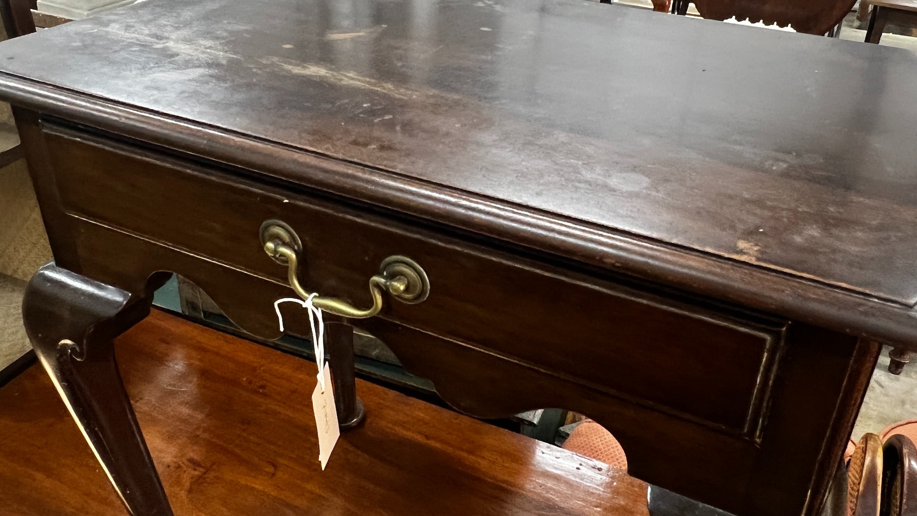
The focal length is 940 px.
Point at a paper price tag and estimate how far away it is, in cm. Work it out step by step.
Pixel: (323, 379)
Edges: (303, 301), (323, 470)
Size in the image = sqrt((323 - 303)^2 + (470 - 301)^2) = 170 px
True size ≈ 13.4 cm
Distance from the camera = focal length * true size / size in the image = 940 * 13.4 / 170 = 74.1 cm
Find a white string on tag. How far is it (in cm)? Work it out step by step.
Pixel: (313, 330)
Edges: (293, 297), (323, 389)
Size in the image = sqrt((323 - 293)^2 + (389 - 297)^2) = 97 px
True size ≈ 7.1 cm
Distance from the camera = focal length * true size / size in the image = 940 * 7.1 / 97 = 68.8 cm
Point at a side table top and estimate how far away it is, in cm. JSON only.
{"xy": [558, 131], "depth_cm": 68.2}
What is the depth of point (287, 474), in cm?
111.1
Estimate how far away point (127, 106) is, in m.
0.682
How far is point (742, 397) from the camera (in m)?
0.601
